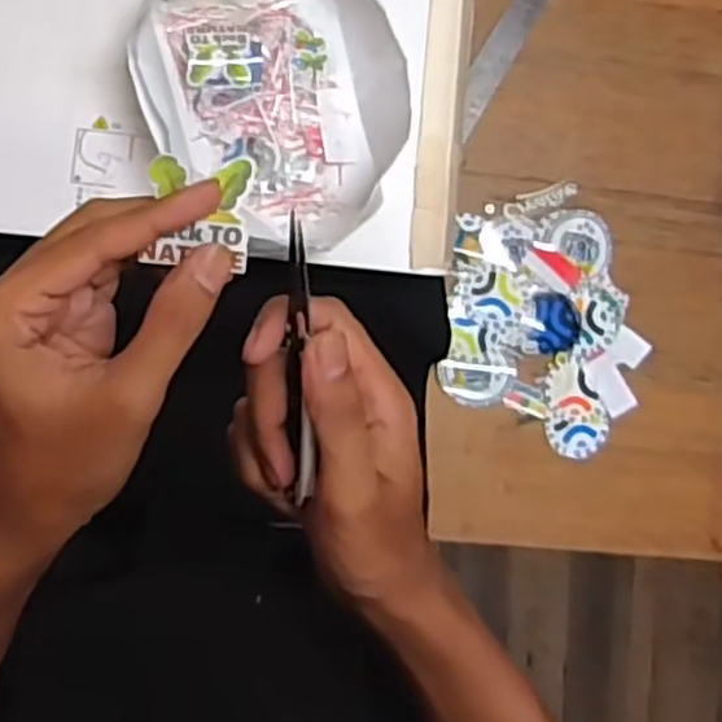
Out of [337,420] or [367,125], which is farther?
[367,125]

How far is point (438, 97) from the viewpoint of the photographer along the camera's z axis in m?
0.57

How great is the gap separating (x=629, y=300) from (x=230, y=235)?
1.818 ft

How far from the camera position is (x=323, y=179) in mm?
550

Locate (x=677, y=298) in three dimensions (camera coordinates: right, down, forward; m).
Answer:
(0.263, -0.062, 0.794)

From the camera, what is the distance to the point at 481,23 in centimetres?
74.2

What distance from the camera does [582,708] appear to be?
1.64 meters

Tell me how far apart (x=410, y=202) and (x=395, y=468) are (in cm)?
25.9

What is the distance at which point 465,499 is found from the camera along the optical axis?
30.04 inches

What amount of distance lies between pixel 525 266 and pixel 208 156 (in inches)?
13.21

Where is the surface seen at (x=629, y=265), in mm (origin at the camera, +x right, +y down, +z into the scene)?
(224, -90, 786)

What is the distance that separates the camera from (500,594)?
64.71 inches

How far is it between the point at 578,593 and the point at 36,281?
57.91 inches

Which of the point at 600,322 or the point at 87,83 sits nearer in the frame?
the point at 87,83

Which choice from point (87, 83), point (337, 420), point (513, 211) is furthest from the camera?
point (513, 211)

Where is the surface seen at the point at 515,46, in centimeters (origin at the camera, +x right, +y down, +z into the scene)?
(13.2, -27.9, 74.9)

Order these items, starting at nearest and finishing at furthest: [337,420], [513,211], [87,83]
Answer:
[337,420] < [87,83] < [513,211]

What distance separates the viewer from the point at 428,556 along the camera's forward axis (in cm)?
38.0

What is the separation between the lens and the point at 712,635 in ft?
5.56

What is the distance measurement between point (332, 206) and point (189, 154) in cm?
9.9

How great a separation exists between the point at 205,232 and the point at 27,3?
0.32m

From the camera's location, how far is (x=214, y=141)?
0.53m
